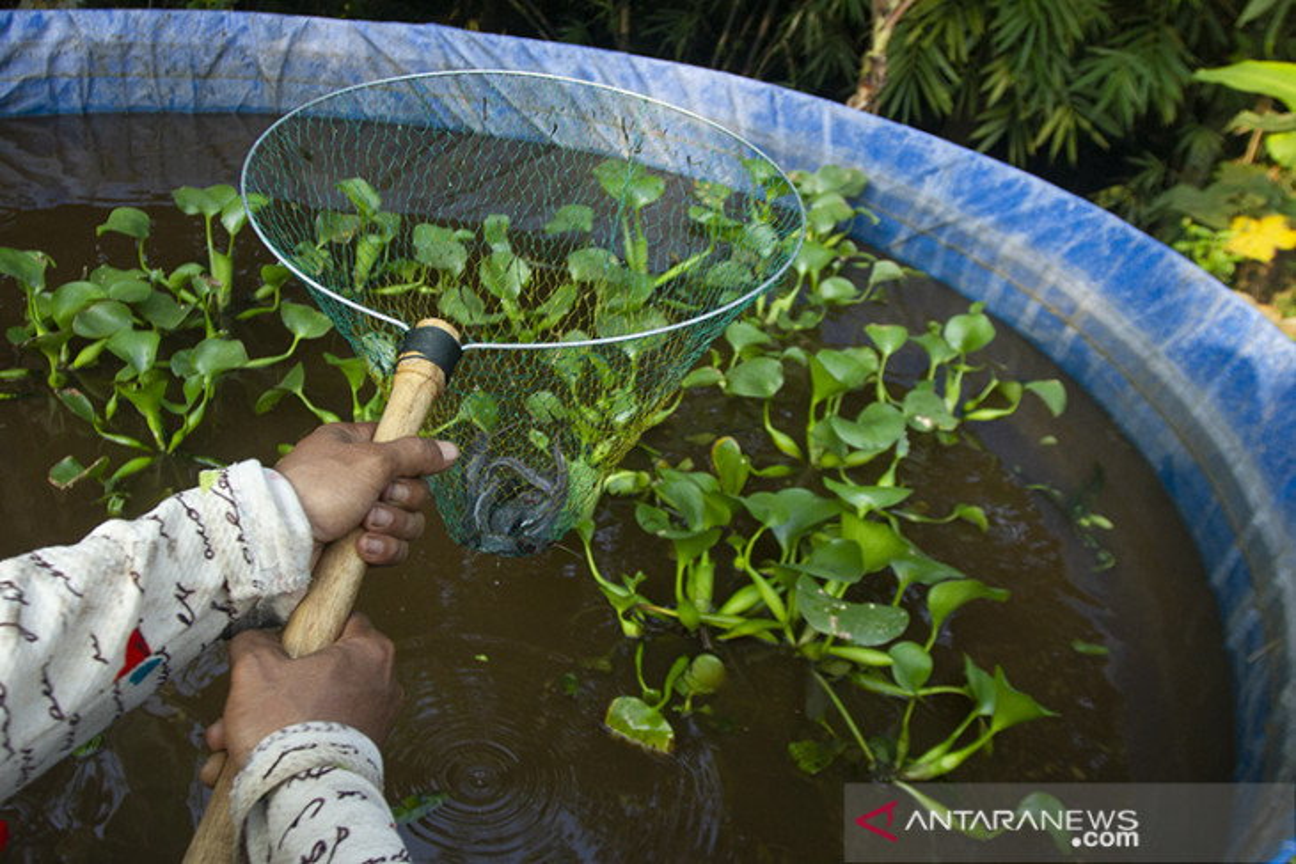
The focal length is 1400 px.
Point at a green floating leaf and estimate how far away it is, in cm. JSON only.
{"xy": [849, 616], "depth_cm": 115.6}
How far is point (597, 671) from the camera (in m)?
1.21
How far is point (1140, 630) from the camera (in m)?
1.31
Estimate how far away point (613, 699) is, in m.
1.18
